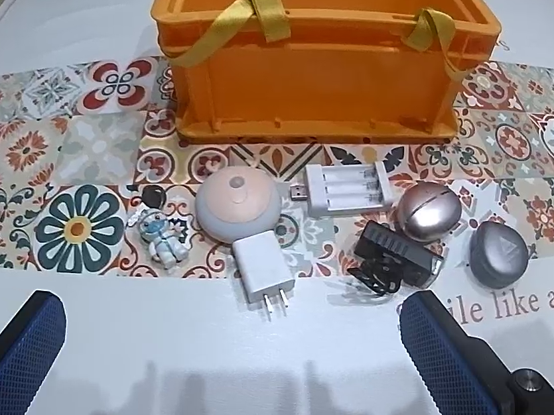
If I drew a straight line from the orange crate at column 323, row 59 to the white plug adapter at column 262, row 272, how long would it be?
Roughly 177 mm.
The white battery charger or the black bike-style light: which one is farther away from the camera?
The white battery charger, by depth.
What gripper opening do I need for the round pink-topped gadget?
I'd put it at 70 mm.
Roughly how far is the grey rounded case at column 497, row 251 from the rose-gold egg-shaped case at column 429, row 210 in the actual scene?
I'd say 73 mm.
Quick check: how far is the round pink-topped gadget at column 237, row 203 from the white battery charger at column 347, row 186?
Around 105 mm, point to point.
